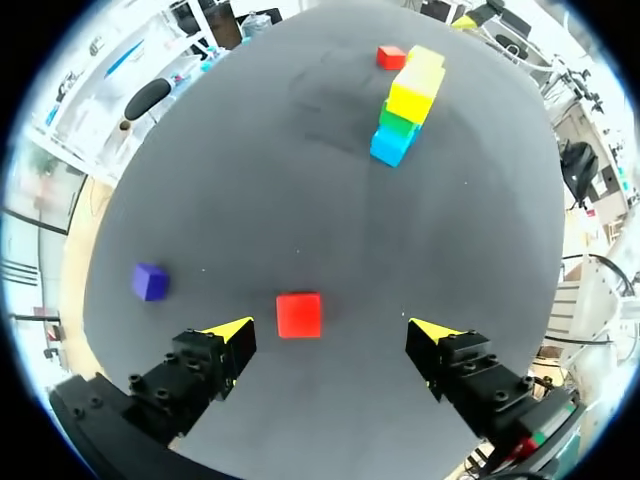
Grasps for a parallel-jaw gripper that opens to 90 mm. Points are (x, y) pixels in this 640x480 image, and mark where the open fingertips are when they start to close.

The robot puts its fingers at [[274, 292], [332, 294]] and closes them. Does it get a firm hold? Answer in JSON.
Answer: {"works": true}

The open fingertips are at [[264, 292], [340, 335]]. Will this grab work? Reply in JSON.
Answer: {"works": true}

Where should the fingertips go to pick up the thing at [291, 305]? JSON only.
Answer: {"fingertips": [[271, 311], [335, 311]]}

